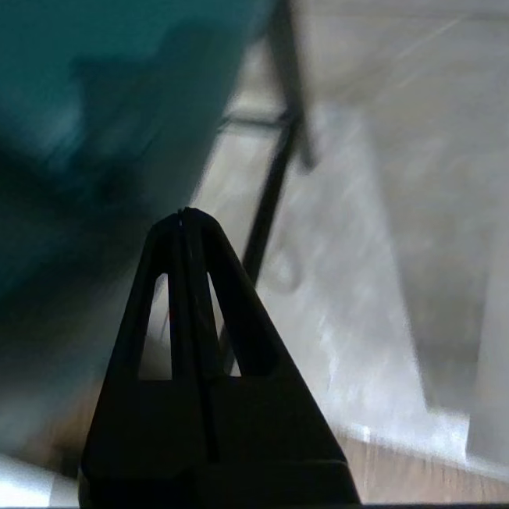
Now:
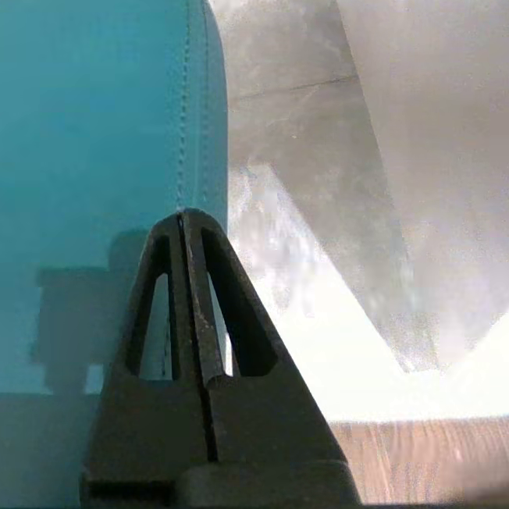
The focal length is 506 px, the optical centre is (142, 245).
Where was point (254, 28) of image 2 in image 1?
out of view
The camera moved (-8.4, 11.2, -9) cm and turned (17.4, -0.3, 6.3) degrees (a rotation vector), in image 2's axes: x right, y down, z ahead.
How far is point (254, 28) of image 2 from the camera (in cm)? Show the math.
Same point in image 1: out of view, so can't triangulate
Estimated depth ≈ 100.1 cm
